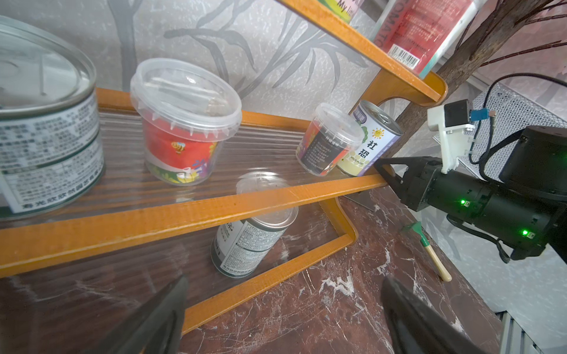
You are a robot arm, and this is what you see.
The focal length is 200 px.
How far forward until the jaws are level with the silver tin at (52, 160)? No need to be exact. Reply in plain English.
In the gripper's forward direction, the gap from the tips to the silver tin at (52, 160) measures 3 cm.
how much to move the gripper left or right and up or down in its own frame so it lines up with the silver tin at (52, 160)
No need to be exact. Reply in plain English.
The alignment correction needed for the silver tin at (52, 160) in the end effector's frame is 12 cm left and 5 cm up.
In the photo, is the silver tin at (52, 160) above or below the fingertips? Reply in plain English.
The silver tin at (52, 160) appears above the fingertips in the photo.
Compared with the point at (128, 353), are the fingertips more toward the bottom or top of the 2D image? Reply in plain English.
The fingertips are closer to the top edge than the point at (128, 353).
